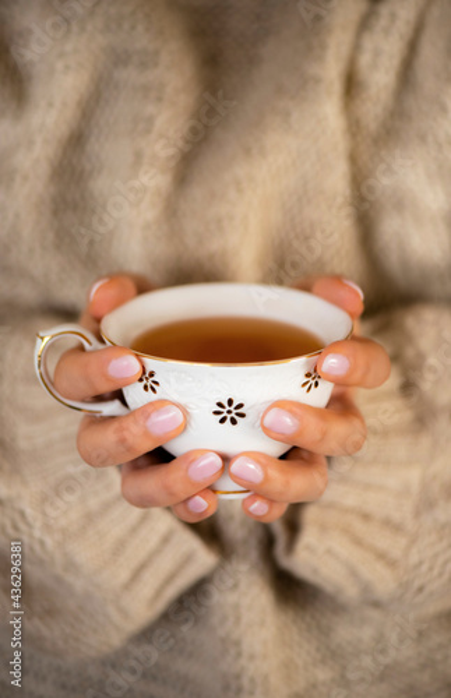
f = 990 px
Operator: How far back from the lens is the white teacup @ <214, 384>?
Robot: approximately 35.9 cm
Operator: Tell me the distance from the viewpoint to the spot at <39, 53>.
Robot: approximately 50.0 cm
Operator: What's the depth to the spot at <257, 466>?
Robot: approximately 38.7 cm
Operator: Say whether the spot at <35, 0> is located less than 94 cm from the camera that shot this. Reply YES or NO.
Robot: YES
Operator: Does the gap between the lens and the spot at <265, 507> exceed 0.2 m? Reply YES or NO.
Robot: YES
